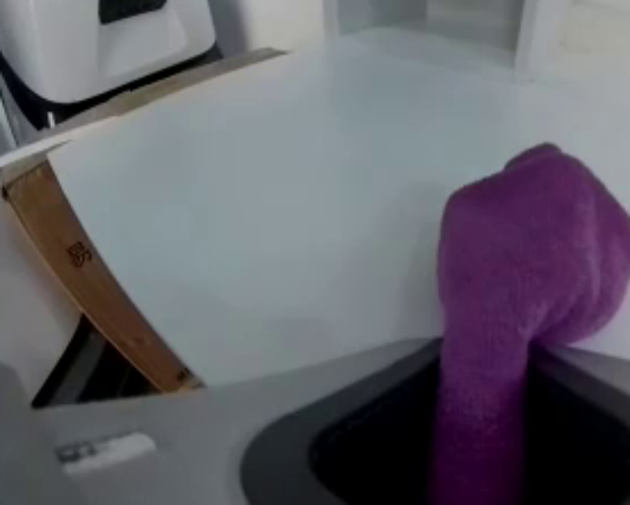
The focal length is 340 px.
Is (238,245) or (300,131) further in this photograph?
(300,131)

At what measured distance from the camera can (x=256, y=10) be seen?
0.885 m

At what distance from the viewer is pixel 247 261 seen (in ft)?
0.592

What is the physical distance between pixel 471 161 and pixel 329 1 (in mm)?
345

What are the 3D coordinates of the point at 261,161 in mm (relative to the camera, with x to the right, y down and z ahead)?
(-38, -59, 242)

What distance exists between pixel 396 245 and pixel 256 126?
171 mm

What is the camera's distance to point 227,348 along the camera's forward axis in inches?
5.91

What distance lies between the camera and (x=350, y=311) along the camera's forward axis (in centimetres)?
14.8

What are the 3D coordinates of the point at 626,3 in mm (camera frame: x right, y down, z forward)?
(406, -353, 263)

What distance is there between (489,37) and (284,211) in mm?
405

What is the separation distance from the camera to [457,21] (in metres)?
0.464

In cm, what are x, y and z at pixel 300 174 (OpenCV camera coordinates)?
(-1.1, -4.7, 22.3)

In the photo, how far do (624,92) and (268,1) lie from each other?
91.3 centimetres

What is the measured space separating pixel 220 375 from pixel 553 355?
117 millimetres

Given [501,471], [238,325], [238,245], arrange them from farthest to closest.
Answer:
[238,245]
[238,325]
[501,471]

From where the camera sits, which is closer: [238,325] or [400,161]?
[238,325]

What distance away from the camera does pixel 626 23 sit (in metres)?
0.272

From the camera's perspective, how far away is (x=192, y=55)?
853 mm

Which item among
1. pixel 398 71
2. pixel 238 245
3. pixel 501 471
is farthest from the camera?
pixel 398 71

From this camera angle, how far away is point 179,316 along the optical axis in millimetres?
166

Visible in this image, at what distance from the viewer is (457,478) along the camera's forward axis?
0.276ft

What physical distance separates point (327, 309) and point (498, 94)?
0.864 feet

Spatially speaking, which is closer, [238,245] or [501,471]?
[501,471]
